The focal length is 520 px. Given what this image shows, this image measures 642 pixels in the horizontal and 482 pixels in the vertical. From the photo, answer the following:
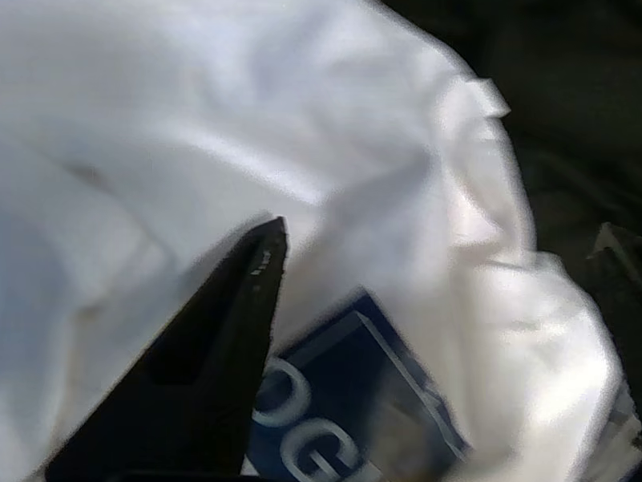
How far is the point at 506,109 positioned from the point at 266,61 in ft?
0.455

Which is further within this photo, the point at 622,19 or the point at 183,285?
the point at 622,19

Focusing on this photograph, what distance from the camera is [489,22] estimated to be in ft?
0.791

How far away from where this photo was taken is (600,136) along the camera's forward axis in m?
0.258

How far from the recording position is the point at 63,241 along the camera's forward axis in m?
0.145

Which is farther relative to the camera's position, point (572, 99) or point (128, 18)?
point (572, 99)

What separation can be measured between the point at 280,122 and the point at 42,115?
5.9 cm

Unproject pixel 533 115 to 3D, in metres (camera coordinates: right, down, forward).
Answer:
(0.105, -0.062, 0.245)

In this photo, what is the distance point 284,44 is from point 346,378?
9.5 cm

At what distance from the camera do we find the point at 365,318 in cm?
14.7

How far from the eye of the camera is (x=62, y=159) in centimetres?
14.4

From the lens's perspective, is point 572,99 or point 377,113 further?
point 572,99

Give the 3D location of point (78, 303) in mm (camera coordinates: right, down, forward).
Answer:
(-63, 17, 148)

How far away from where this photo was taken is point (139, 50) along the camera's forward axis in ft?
0.480

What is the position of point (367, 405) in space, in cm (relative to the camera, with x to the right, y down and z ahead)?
(1.4, 4.8, 15.0)

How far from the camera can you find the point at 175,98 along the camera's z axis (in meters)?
0.148

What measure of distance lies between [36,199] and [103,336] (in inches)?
1.53

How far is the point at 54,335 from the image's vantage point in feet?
0.492

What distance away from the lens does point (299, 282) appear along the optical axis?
149mm

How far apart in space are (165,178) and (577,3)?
224mm

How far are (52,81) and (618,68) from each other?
0.822ft
